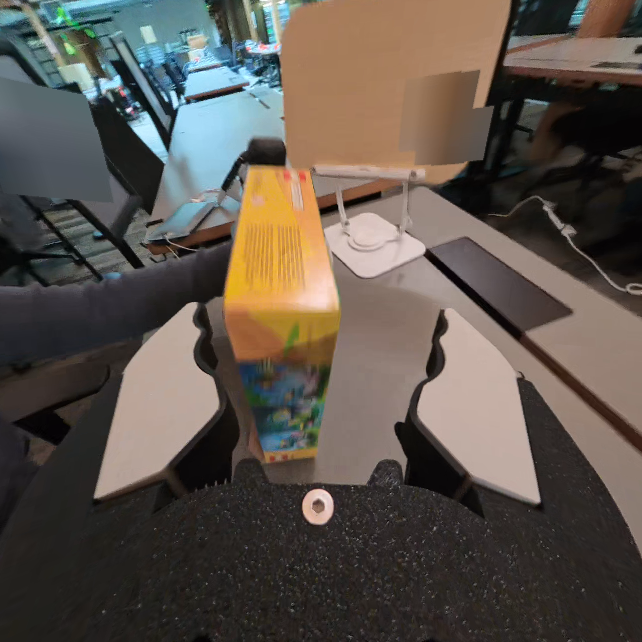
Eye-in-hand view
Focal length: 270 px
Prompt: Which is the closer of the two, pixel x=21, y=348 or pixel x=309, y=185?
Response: pixel x=309, y=185

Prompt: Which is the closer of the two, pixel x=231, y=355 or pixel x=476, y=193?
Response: pixel x=231, y=355

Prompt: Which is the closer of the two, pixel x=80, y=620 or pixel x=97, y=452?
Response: pixel x=80, y=620

